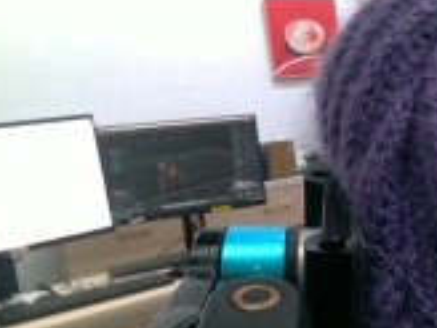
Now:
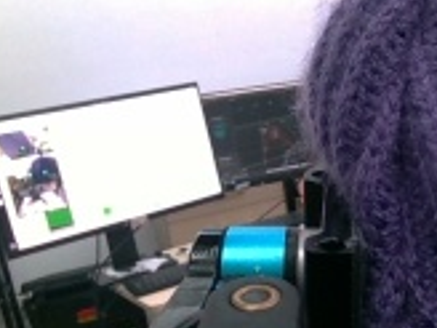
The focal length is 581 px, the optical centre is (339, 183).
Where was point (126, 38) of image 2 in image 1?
[39, 74]
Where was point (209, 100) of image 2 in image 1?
[105, 133]
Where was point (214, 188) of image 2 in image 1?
[104, 221]
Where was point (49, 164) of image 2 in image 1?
out of view
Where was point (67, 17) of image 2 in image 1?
out of view
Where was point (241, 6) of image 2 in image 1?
[161, 49]
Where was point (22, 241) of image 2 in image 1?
out of view
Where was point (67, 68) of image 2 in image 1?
out of view
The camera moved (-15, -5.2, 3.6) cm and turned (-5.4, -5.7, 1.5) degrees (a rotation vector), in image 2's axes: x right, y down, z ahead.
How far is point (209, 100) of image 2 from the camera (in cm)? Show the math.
Same point in image 1: (105, 133)
Lens distortion: small
With the camera's turn undone = (105, 133) rotated by (5.4, 5.7, -1.5) degrees = (166, 85)
Parallax in x = 166 - 209 = -43 px
Pixels from centre = 166 - 339 = -173 px
Depth = (focal length * move right - pixels from centre * move ahead) / parallax = (581 * (-15) - (-173) * 3.6) / (-43) = (-8715 - (-622.8)) / (-43) = -8092.2 / (-43) = 188.2 cm
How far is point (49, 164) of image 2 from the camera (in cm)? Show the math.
Same point in image 1: out of view, so can't triangulate
Depth by eye ≈ 155.0 cm
